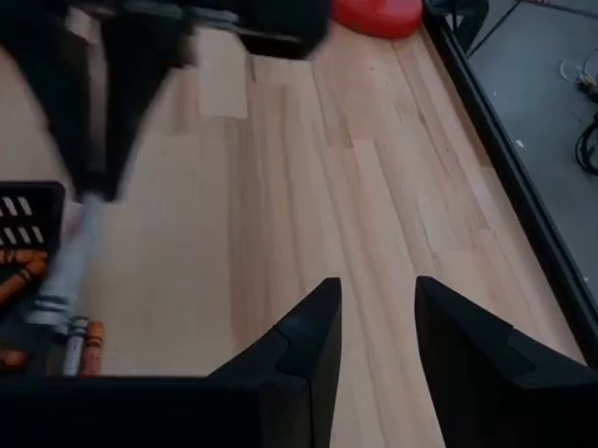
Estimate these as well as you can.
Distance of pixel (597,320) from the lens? The depth is 30.1 centimeters.
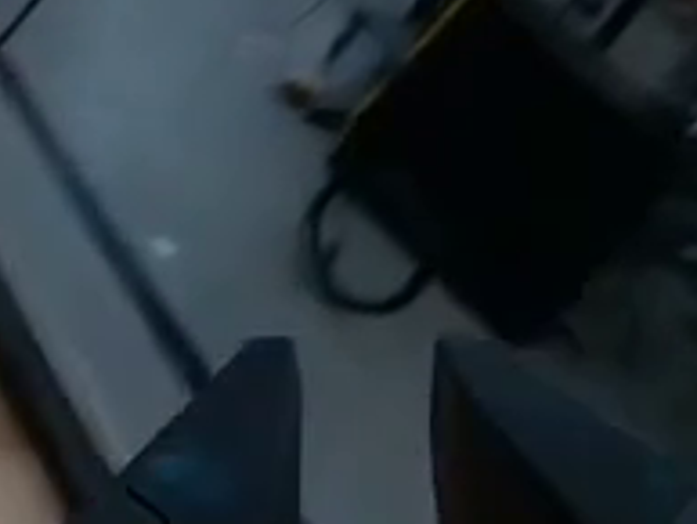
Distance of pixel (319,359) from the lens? The depth is 207.8 centimeters.
